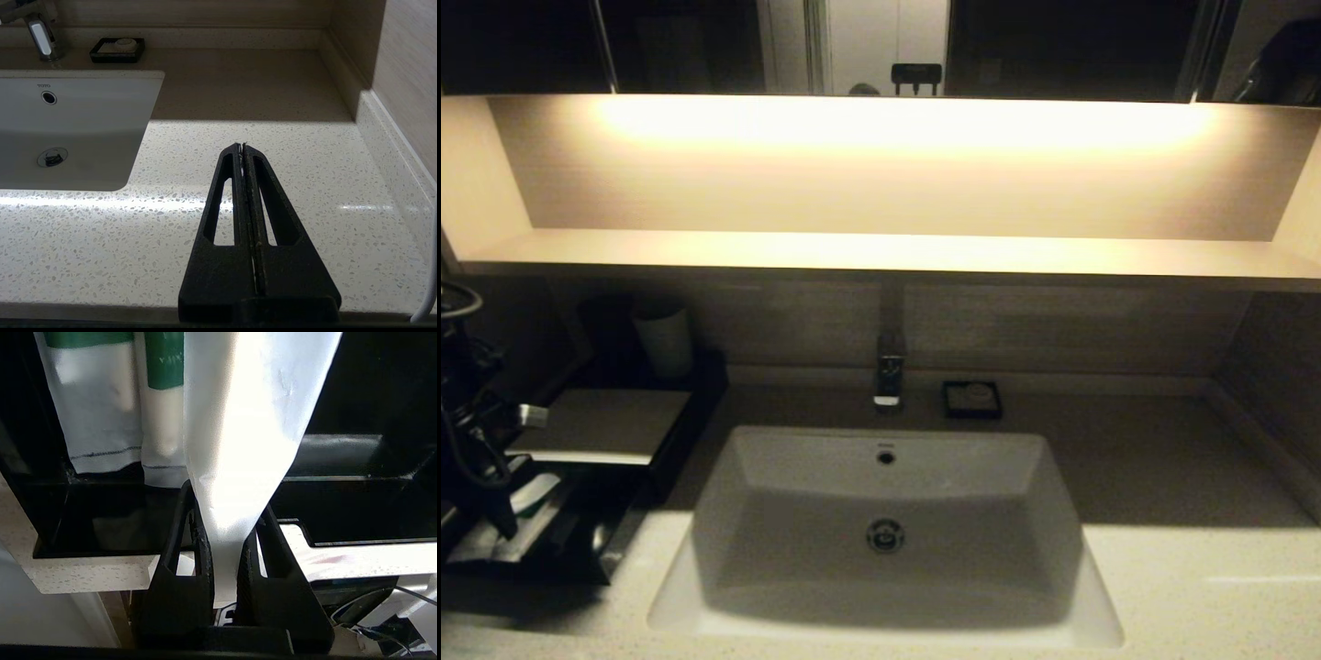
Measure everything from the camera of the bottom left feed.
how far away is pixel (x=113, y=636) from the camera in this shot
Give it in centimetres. 103.6 cm
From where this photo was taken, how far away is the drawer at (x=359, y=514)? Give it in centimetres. 16.0 cm
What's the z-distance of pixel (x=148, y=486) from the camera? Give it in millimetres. 154 mm
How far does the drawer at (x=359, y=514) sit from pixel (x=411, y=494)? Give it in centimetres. 3.8 cm
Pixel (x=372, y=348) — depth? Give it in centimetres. 13.1 cm
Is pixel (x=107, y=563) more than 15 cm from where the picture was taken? Yes
